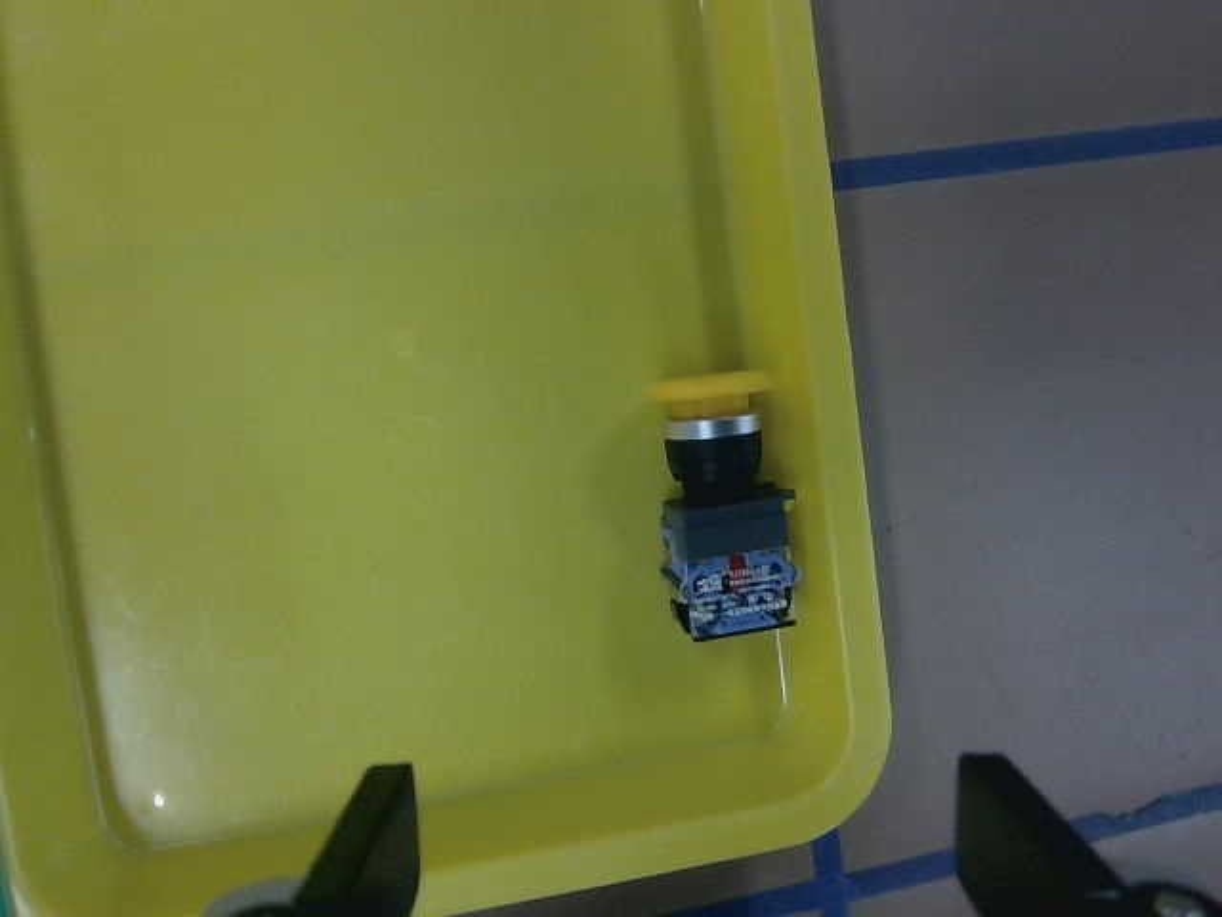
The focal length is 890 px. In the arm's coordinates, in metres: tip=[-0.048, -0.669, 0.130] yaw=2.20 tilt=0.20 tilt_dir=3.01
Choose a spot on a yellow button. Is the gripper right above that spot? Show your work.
Yellow button: pixel (724, 516)
Where the gripper would land: (599, 653)
Gap right in the image ≈ 0.034 m
Gap up in the image ≈ 0.043 m
Image right, in the arm's axes = (cos(yaw), sin(yaw)) = (cos(2.20), sin(2.20)) = (-0.589, 0.808)
Image up, in the arm's axes = (-sin(yaw), cos(yaw)) = (-0.808, -0.589)
Move = gap right · image right + gap up · image up = 0.034 · (-0.589, 0.808) + 0.043 · (-0.808, -0.589) = (-0.055, 0.002) m
Goal = tip + move = (-0.048, -0.669) + (-0.055, 0.002) = (-0.103, -0.667) m
Distance to move = √((-0.055)² + 0.002²) = 0.055 m
Lined up (within 0.02 m)? 0.055 ≥ 0.02, so no
